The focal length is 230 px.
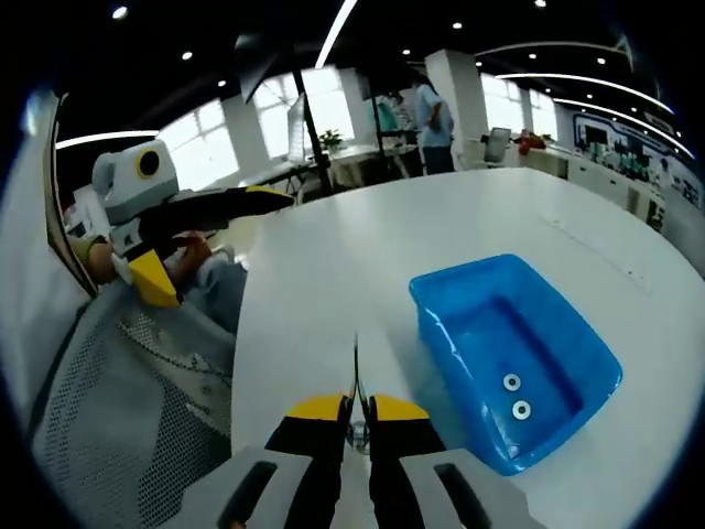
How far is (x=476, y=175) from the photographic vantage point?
66.4cm

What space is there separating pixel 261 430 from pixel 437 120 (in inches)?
88.43

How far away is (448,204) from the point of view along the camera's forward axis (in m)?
0.466

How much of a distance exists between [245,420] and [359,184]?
2.890m

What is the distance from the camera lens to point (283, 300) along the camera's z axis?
0.293 meters

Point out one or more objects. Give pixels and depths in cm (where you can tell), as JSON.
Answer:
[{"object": "tweezers", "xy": [355, 376]}, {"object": "container", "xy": [551, 332], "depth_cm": 14.6}]

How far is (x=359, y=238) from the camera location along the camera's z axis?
1.303 feet

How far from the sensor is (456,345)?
188mm

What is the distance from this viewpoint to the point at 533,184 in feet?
1.806

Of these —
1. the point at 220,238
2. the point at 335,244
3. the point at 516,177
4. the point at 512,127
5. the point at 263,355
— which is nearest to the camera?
the point at 263,355

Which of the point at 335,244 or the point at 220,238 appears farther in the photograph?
the point at 220,238

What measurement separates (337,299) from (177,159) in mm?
4661

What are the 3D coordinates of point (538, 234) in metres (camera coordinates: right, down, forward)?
(0.323, -0.084, 0.312)

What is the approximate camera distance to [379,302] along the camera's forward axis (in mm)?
257

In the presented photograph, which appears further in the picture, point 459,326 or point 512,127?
point 512,127

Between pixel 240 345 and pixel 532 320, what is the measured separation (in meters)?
0.309

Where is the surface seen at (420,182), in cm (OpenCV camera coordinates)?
(20.0, -30.8, 65.4)

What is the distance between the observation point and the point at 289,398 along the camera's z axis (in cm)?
17.8
